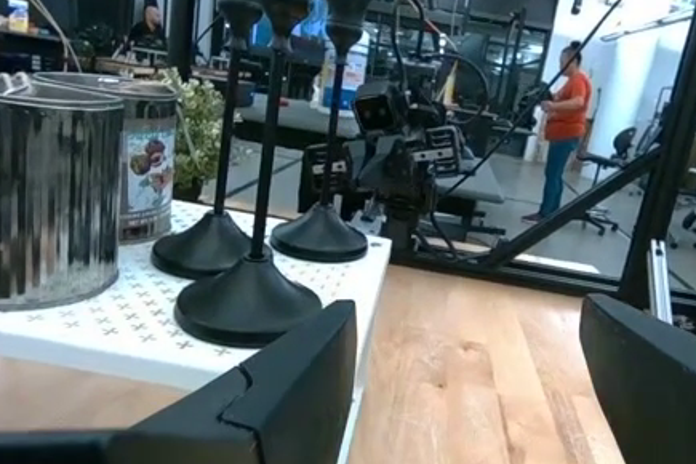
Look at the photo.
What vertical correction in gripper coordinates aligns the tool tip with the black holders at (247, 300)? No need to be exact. 6 cm down
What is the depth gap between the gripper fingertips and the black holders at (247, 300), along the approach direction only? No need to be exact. 11 cm
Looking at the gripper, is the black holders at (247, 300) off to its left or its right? left
